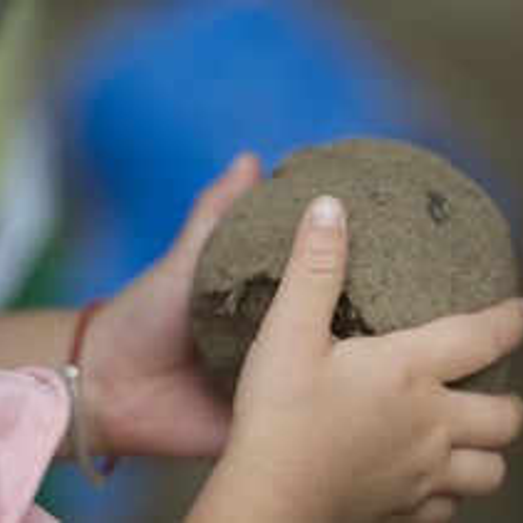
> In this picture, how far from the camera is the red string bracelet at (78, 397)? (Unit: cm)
75.7cm
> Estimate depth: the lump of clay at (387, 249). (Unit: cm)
65.6cm
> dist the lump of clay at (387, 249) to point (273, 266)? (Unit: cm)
3.1cm
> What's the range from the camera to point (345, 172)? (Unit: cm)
67.1cm
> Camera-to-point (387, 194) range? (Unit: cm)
66.5cm
